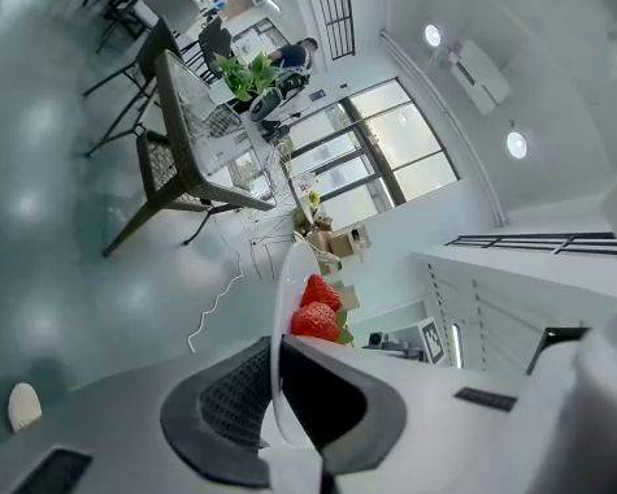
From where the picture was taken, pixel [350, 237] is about 13.2 ft away.
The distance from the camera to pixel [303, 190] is 6.2 ft.
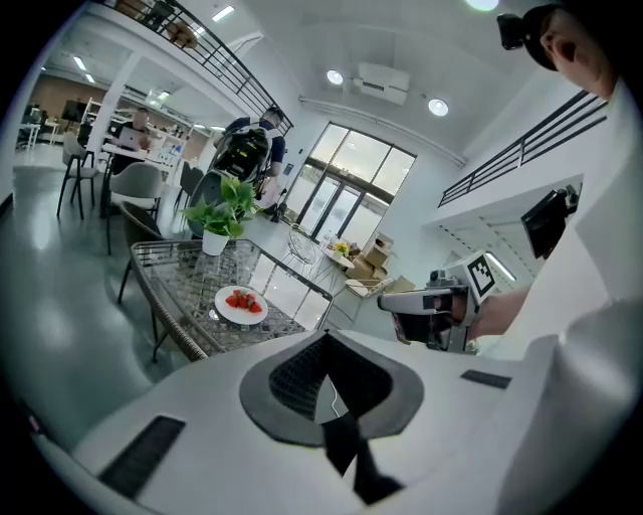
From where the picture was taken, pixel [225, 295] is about 1.2 ft away.
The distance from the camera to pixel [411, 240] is 13.2 ft.
